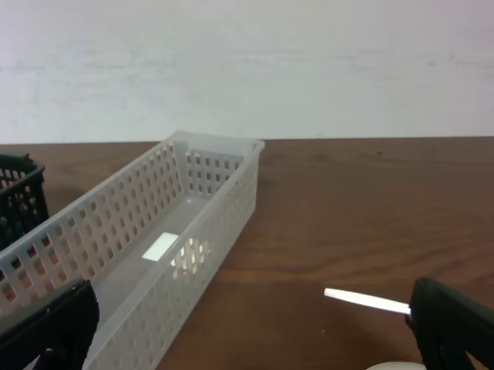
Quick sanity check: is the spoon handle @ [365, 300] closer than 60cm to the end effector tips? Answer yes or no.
Yes.
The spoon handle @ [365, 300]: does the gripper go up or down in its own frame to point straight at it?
Down.
